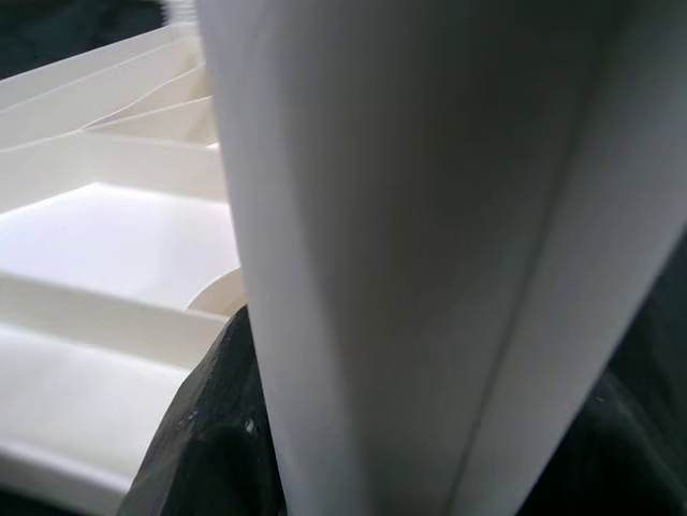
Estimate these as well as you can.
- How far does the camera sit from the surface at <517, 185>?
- It's about 0.050 meters away.
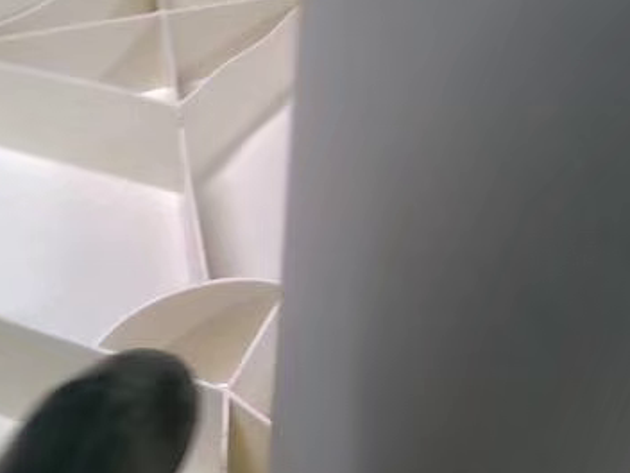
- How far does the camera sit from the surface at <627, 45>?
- It's about 0.048 meters away.
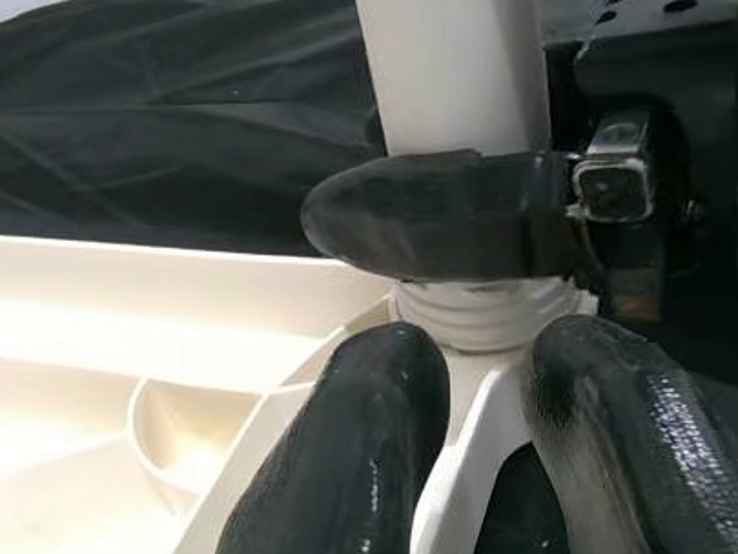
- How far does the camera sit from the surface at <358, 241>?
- It's about 0.151 meters away.
